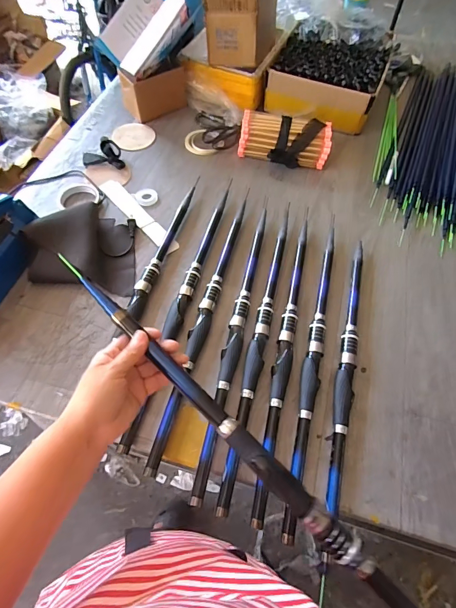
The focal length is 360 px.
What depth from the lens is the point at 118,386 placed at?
1.153 ft

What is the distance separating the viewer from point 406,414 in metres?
0.573

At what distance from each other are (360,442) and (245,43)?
893mm

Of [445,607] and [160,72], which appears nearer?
[160,72]

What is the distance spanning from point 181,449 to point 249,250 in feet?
1.293

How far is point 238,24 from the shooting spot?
2.699ft

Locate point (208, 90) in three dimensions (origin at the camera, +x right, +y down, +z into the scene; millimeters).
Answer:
(-51, -562, 945)

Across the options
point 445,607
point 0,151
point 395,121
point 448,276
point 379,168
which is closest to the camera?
point 448,276

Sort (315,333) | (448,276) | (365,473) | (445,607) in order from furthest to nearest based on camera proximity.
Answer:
1. (445,607)
2. (448,276)
3. (315,333)
4. (365,473)

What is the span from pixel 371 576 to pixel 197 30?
1.296m

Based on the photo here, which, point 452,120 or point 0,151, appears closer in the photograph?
point 452,120

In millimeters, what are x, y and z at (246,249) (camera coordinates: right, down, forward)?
(37, -112, 734)

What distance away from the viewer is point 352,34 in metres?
0.940

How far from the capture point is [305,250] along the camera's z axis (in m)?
0.723

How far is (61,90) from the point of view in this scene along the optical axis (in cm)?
168.4

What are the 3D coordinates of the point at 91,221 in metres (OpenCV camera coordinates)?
(-0.271, -0.164, 0.710)

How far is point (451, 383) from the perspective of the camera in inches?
23.64

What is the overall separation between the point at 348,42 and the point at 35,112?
1.441m

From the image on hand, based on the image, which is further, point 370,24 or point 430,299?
point 370,24

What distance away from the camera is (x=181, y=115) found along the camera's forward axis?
959 millimetres

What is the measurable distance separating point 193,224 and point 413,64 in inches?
35.05

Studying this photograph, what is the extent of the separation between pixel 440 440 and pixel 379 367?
5.41 inches

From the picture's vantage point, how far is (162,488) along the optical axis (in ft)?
3.949
